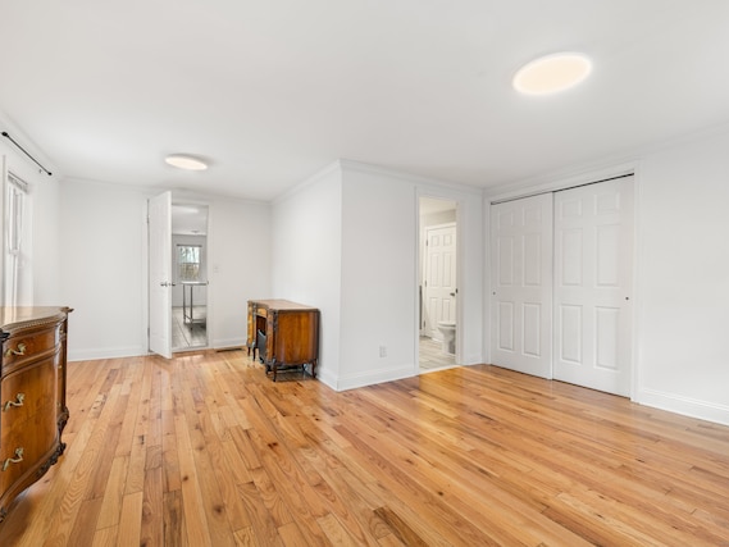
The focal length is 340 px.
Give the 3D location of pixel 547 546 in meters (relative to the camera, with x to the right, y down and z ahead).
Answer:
(0.76, 1.13, 1.43)

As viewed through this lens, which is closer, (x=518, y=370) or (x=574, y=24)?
(x=574, y=24)

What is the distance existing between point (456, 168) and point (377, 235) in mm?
1113

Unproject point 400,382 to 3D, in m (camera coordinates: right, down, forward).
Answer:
(0.38, 1.16, 3.63)

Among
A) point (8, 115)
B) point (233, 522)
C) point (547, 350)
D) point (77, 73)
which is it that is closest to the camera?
point (233, 522)

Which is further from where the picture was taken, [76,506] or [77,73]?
[77,73]

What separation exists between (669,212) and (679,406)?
5.30 feet

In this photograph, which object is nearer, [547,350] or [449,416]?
[449,416]

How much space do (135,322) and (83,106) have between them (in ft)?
10.1

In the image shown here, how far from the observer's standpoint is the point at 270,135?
2791 millimetres

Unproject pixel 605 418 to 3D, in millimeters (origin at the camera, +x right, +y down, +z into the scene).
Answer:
(1923, 1156, 2763)

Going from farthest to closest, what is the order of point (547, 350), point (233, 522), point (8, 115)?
1. point (547, 350)
2. point (8, 115)
3. point (233, 522)

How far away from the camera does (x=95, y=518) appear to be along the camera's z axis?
1.53 metres

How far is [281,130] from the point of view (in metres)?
2.69

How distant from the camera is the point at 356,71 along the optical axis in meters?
1.90

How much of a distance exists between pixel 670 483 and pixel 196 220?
8.76 metres

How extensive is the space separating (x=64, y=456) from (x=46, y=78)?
2.27m

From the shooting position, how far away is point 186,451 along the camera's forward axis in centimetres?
213

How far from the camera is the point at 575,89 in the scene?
210cm

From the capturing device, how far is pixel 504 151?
319 cm

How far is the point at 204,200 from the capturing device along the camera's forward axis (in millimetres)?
4889

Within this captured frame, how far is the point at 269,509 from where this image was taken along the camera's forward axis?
1622 millimetres

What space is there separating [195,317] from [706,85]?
9785 mm
